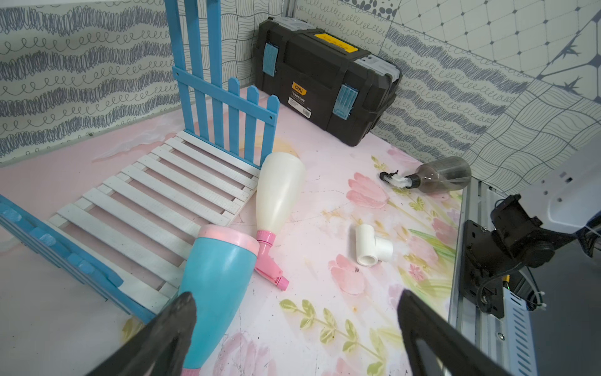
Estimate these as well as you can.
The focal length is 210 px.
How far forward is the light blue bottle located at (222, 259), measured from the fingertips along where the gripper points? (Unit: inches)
4.7in

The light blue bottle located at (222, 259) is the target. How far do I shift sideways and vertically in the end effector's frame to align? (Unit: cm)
left by 8.6cm, then down by 9.6cm

